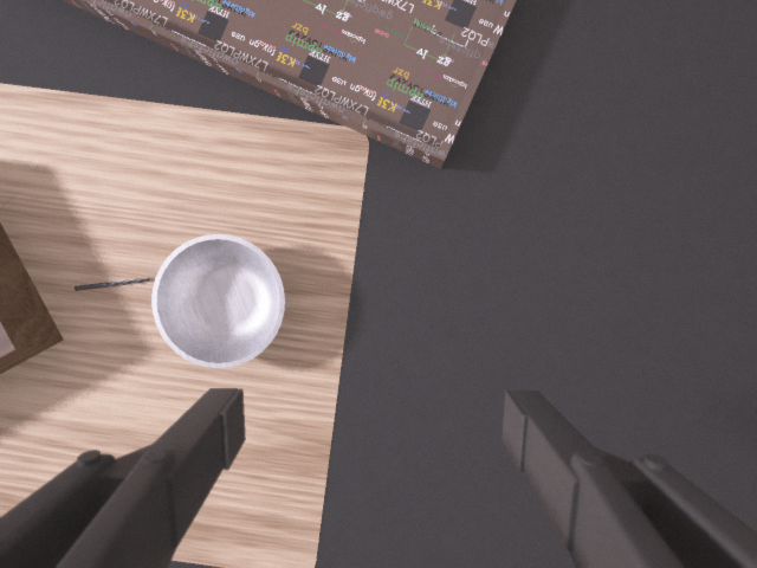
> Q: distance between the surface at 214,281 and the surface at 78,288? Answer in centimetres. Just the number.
9.1
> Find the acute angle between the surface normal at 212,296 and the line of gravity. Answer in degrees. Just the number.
0
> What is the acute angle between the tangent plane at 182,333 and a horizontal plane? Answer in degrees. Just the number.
59
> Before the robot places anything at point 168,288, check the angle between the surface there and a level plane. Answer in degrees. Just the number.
63
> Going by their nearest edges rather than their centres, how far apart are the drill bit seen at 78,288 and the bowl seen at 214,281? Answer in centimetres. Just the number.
2.4
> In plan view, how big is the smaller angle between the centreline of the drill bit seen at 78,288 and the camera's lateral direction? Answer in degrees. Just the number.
7
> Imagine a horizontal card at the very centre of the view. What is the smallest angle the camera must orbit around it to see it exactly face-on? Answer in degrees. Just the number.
1
